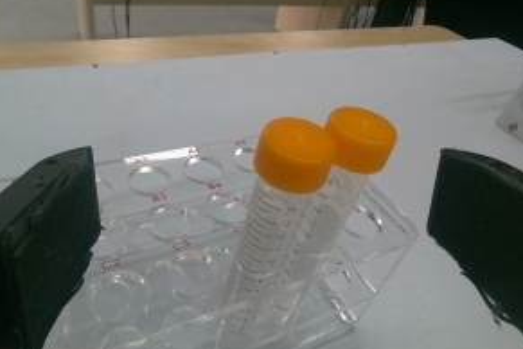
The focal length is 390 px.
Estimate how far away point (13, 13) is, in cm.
213.5
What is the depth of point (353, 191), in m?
0.120
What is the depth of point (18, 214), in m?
0.065
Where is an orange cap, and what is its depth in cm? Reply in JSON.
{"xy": [363, 134], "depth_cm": 11.1}
